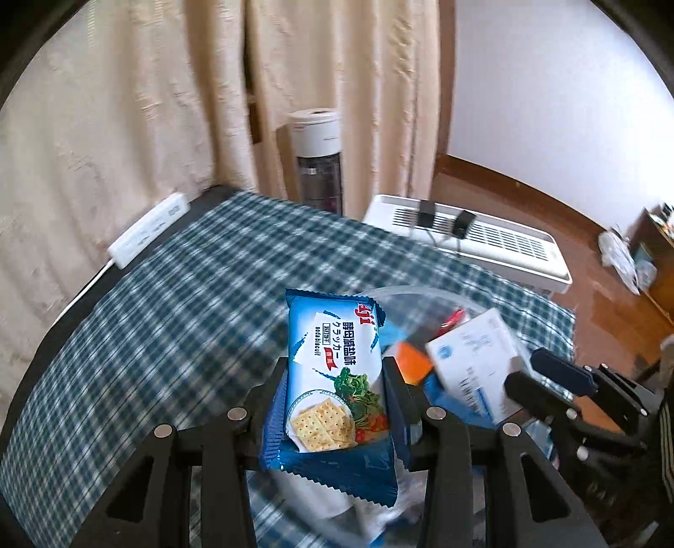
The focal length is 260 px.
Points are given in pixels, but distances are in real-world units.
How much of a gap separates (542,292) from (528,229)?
181mm

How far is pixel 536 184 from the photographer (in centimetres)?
170.6

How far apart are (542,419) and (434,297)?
0.504 feet

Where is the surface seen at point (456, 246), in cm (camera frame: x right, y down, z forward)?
(25.2, -10.7, 51.3)

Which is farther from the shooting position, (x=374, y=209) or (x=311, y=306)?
(x=374, y=209)

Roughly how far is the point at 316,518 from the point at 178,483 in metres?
0.12

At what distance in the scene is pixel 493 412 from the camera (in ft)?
0.50

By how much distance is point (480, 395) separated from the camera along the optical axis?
0.523 ft

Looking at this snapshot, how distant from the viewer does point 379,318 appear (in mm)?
140

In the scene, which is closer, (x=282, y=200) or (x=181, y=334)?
(x=181, y=334)

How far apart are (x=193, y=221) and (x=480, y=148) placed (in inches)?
95.09

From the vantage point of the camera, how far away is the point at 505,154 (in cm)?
170.8

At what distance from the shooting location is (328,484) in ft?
0.27

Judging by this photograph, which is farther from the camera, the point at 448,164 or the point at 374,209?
the point at 448,164

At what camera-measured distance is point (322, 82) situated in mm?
467

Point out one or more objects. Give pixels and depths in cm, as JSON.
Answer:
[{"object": "blue cracker packet", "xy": [333, 380], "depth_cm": 10.7}]

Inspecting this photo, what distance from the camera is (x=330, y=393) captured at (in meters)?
0.10

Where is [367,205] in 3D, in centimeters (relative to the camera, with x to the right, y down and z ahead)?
(10.6, -34.5, 94.0)
